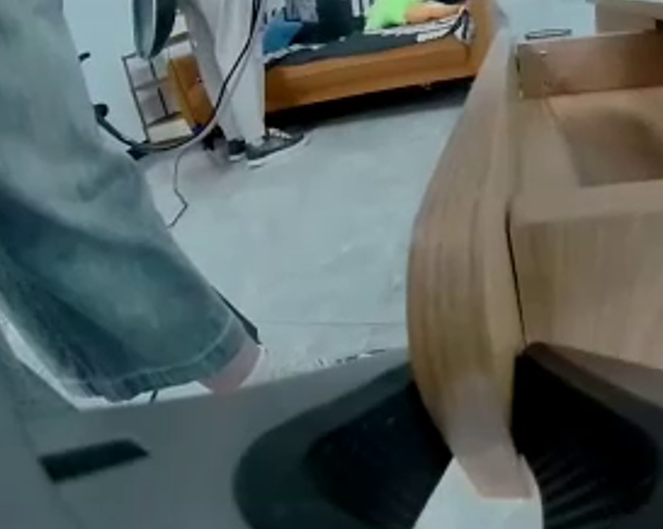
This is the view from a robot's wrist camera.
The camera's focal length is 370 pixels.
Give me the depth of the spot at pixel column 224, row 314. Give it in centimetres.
51.6 cm
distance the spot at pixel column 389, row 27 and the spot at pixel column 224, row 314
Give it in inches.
63.1 in
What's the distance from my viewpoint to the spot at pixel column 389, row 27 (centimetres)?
153.8 cm
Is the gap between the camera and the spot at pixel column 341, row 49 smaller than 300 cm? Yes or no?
Yes
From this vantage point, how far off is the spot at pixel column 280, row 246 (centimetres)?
108.0 cm
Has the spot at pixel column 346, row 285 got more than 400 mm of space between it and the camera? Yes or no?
Yes
